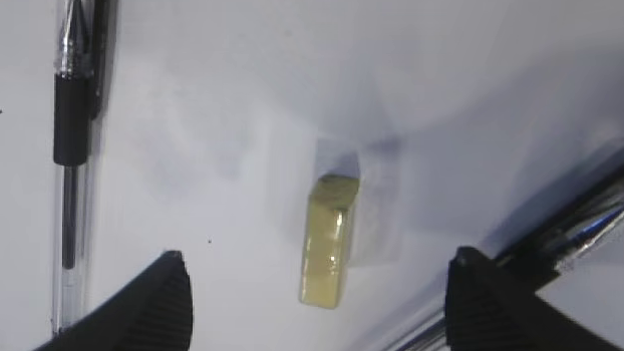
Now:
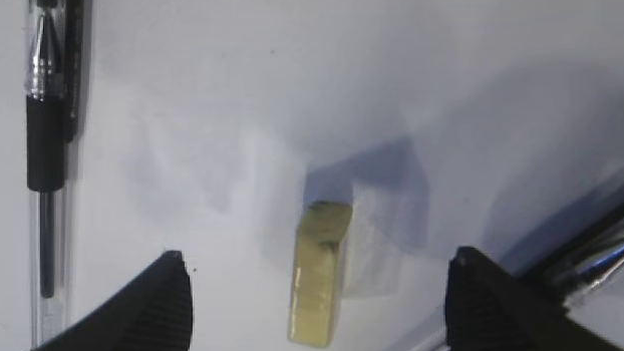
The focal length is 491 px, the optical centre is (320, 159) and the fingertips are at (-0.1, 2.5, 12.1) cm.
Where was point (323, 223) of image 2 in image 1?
[333, 193]
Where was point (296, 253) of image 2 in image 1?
[307, 219]
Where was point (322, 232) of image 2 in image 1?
[332, 200]
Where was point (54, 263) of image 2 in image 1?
[76, 235]
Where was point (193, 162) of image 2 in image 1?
[208, 137]
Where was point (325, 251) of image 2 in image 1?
[335, 217]
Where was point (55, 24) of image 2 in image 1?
[84, 7]
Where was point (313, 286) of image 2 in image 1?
[323, 250]
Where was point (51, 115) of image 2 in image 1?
[77, 93]
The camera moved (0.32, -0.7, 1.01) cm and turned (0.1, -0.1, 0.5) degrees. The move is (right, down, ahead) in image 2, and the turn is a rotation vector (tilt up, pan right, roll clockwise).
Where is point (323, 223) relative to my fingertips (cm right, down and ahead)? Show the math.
Match in image 1: (333, 193)
Lens distortion: small
Without the rotation = (333, 193) rotated by (-0.1, 0.1, -0.5) degrees = (334, 194)
Parallax in y = 194 - 223 = -29 px
Pixels from centre = 194 - 159 = 35 px
Depth = (focal length · move down - pixels from centre · move ahead) / parallax = (491 · (-0.7) - 35 · 1.01) / (-29) = (-343.7 - 35.35) / (-29) = -379.05 / (-29) = 13.1 cm
Right of the camera = (x - centre x) · depth / focal length = (323 - 320) · 13.1 / 491 = 0.1 cm
Down from the camera = (y - centre y) · depth / focal length = (223 - 159) · 13.1 / 491 = 1.7 cm
From the fingertips = (right, down, depth) - fingertips = (0.1, 1.7, 13.1) - (-0.1, 2.5, 12.1) = (0.2, -0.8, 1.0) cm
Would the fingertips close on that exact spot? maybe
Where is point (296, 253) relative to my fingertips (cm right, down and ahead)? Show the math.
Match in image 1: (307, 219)
Lens distortion: small
Without the rotation = (307, 219) rotated by (-0.1, 0.1, -0.5) degrees = (308, 220)
Parallax in y = 220 - 253 = -33 px
Pixels from centre = 220 - 159 = 61 px
Depth = (focal length · move down - pixels from centre · move ahead) / parallax = (491 · (-0.7) - 61 · 1.01) / (-33) = (-343.7 - 61.61) / (-33) = -405.31 / (-33) = 12.3 cm
Right of the camera = (x - centre x) · depth / focal length = (296 - 320) · 12.3 / 491 = -0.6 cm
Down from the camera = (y - centre y) · depth / focal length = (253 - 159) · 12.3 / 491 = 2.4 cm
From the fingertips = (right, down, depth) - fingertips = (-0.6, 2.4, 12.3) - (-0.1, 2.5, 12.1) = (-0.5, -0.1, 0.2) cm
Would the fingertips close on that exact spot? yes
